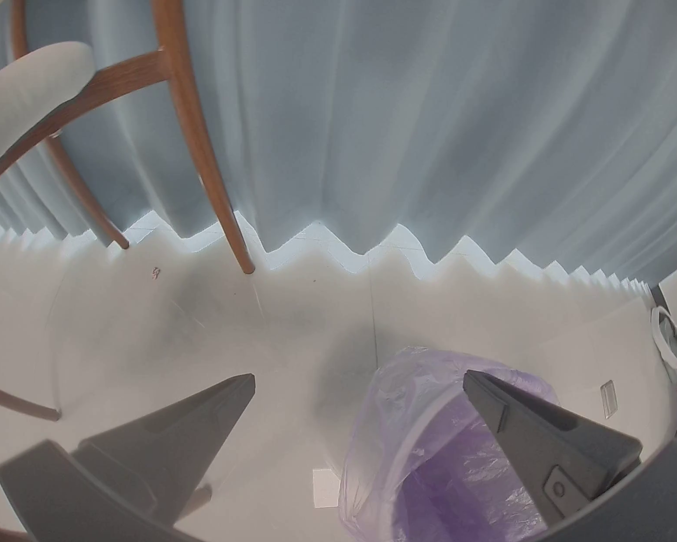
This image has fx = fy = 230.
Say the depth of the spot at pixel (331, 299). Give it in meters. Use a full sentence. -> The spot at pixel (331, 299) lies at roughly 0.463m from the camera.
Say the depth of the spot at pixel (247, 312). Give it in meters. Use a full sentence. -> The spot at pixel (247, 312) lies at roughly 0.424m from the camera.
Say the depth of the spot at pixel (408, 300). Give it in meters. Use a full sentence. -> The spot at pixel (408, 300) lies at roughly 0.496m from the camera.
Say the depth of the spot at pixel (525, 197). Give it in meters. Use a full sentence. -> The spot at pixel (525, 197) lies at roughly 0.406m from the camera.
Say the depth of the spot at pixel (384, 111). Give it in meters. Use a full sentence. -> The spot at pixel (384, 111) lies at roughly 0.247m from the camera.
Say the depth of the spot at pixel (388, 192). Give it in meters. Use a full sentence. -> The spot at pixel (388, 192) lies at roughly 0.337m from the camera.
